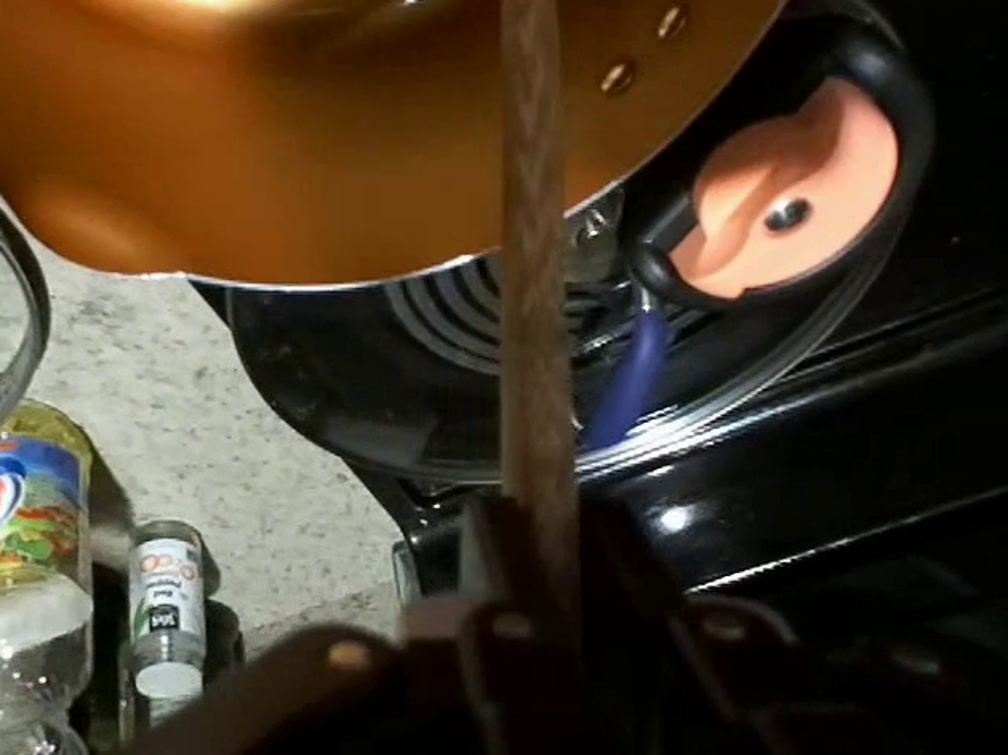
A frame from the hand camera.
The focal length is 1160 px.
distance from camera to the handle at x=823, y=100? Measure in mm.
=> 285 millimetres
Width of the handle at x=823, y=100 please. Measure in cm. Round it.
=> 5 centimetres
